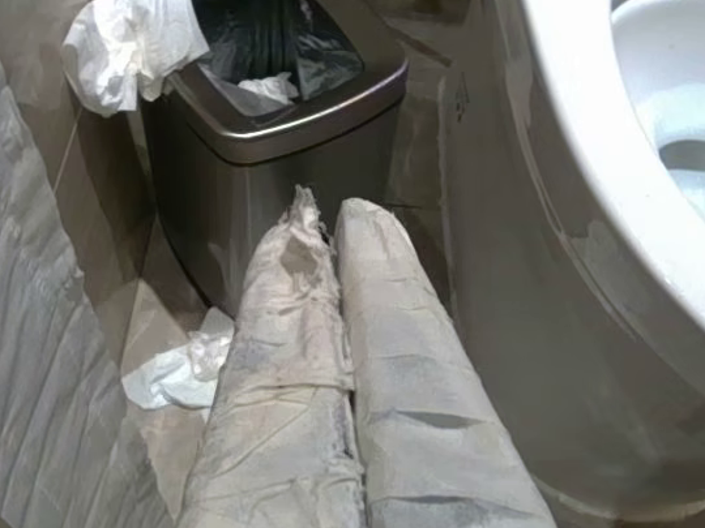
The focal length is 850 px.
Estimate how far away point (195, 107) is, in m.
0.64
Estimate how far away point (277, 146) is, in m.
0.63
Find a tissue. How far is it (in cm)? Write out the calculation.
Pixel: (135, 39)
Endpoints: (65, 71), (198, 26)
Span in the image = sqrt((198 - 65)^2 + (71 - 26)^2) = 140 px
Actual span: about 10.6 cm
Depth = focal length * actual span / span in the image = 850 * 10.6 / 140 = 64.4 cm
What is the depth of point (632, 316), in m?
0.43
